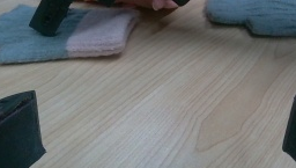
I'd like the distance from the camera to the surface at column 109, row 94. About 18.9 cm.
depth of the pink cuff at pixel column 99, row 34 About 23.4 cm.
How far back from the lens is the surface at column 225, row 70? About 21.1 cm.
Which of the surface at column 28, row 3 or the surface at column 176, row 34 is the shorter distance from the camera? The surface at column 176, row 34.
